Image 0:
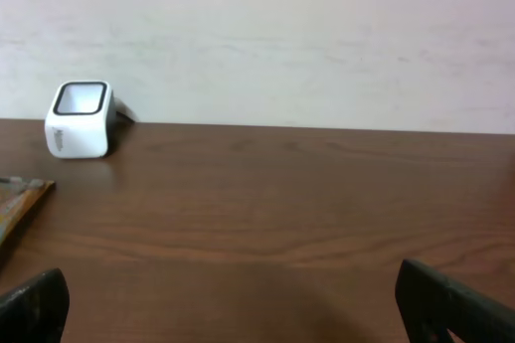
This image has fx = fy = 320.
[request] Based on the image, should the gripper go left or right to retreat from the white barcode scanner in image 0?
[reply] right
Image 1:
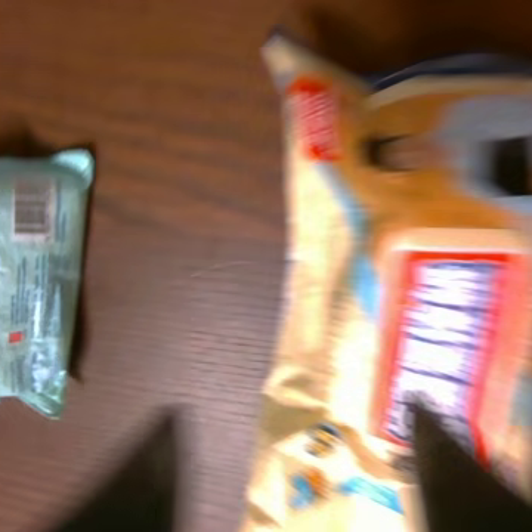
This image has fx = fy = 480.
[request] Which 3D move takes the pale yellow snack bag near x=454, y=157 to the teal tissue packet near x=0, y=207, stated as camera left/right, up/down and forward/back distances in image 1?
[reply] left by 0.167m, down by 0.011m, forward by 0.040m
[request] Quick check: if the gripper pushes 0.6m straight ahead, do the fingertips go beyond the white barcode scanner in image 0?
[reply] yes
